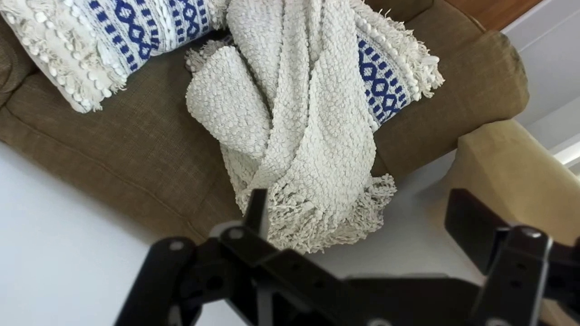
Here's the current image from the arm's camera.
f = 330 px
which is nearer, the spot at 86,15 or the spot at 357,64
the spot at 86,15

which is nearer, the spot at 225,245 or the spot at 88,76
the spot at 225,245

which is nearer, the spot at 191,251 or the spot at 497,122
the spot at 191,251

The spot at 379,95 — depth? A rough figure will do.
726mm

